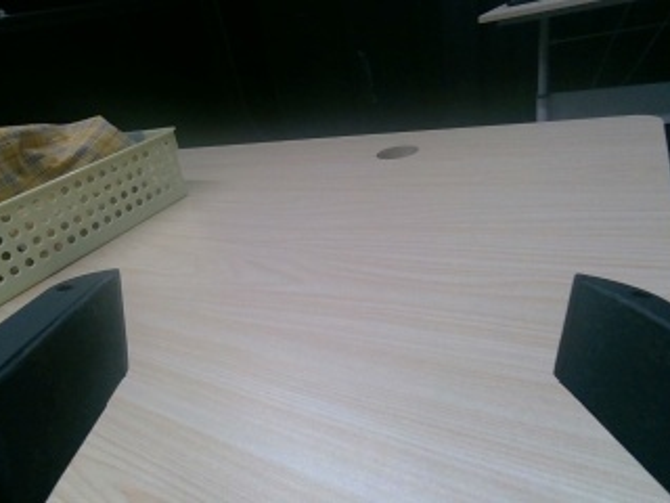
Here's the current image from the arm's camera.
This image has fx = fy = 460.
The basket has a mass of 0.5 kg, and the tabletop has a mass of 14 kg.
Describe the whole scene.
A pale wood-grain table fills most of the view, with a perforated basket holding checked fabric at the left. A round hole is near the table's far edge, and two dark gripper fingers reach in from the sides. The background is very dark, with part of another table at the upper right.
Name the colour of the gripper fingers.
Dark grey, almost black
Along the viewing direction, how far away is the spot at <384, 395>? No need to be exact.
The spot at <384, 395> sits about 0.22 m away.
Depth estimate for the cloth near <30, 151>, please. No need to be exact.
Its depth is about 0.44 m.
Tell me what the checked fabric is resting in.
The checked fabric is in a plastic basket with holes in its side.
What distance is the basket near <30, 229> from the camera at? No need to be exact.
It's 0.40 m away.
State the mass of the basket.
The basket has a mass of 0.5 kg.
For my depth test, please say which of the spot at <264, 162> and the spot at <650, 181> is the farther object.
The farther one is the spot at <264, 162>.
